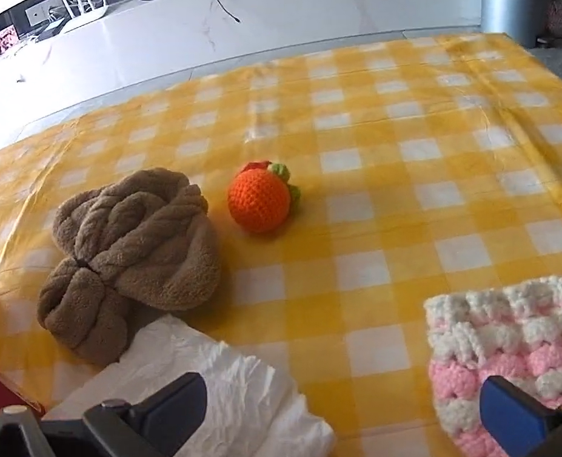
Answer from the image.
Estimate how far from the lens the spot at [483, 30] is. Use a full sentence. Seen from the camera, the spot at [483, 30] lies at a depth of 140.9 cm.
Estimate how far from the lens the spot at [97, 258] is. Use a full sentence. Seen from the camera, the spot at [97, 258] lies at a depth of 25.1 cm.
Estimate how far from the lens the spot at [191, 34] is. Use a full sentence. Seen from the camera, the spot at [191, 34] lies at a depth of 150.6 cm.
